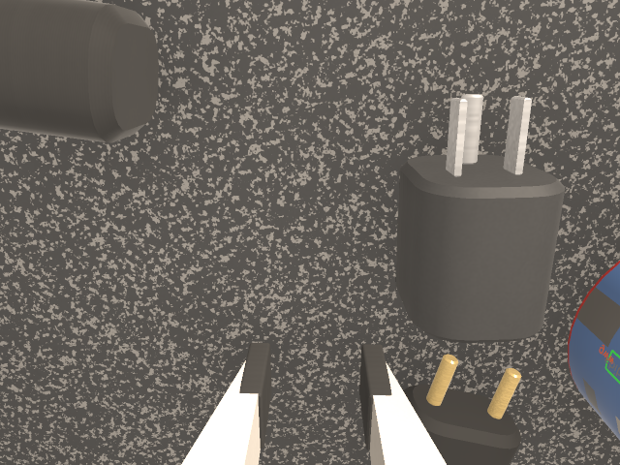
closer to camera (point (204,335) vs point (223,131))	Point (223,131)
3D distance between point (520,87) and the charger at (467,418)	9.1 cm
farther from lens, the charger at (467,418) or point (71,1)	The charger at (467,418)
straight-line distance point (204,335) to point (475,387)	8.6 cm
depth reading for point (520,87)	11.8 cm
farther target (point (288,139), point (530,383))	Point (530,383)
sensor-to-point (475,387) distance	14.9 cm
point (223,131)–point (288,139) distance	1.7 cm
